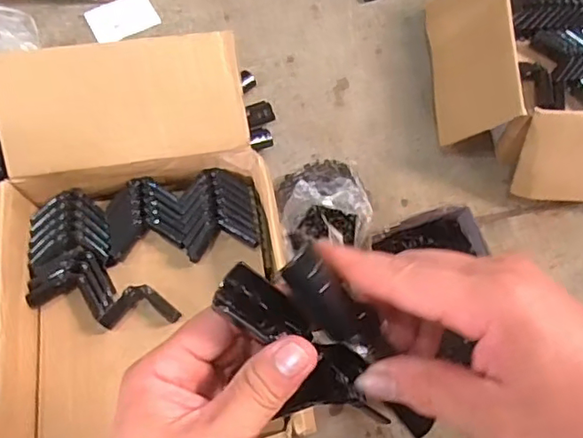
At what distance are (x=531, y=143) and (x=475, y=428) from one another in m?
0.538

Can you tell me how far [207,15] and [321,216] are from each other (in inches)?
15.47

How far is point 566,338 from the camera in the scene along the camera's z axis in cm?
22.8

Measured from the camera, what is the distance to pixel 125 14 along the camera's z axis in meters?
0.881

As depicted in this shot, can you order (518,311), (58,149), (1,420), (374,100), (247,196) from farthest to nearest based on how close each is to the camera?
(374,100)
(247,196)
(58,149)
(1,420)
(518,311)

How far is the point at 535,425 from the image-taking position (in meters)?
0.227

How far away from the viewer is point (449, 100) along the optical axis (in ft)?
2.575

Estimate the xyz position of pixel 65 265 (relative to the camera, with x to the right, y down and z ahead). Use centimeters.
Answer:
(-26.1, 5.2, 67.5)

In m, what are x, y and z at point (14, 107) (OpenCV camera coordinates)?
(-0.295, -0.119, 0.617)

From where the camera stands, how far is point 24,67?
2.012 ft

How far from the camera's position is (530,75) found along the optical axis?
0.772 meters

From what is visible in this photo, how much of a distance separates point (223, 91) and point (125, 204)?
18.1 centimetres

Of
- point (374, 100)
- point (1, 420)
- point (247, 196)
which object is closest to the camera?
point (1, 420)

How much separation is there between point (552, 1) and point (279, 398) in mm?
791

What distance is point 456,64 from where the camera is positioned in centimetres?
78.9

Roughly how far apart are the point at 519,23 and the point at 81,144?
63.4cm

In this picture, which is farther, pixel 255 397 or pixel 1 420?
pixel 1 420

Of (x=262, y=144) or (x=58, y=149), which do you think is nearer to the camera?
(x=58, y=149)

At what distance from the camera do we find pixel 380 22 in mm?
882

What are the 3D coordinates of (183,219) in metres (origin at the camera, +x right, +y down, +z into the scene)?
(-0.129, -0.001, 0.689)

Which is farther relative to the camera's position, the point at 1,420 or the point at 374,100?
the point at 374,100

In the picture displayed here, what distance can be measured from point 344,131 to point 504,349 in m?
0.609

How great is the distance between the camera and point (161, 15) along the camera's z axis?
2.916 ft
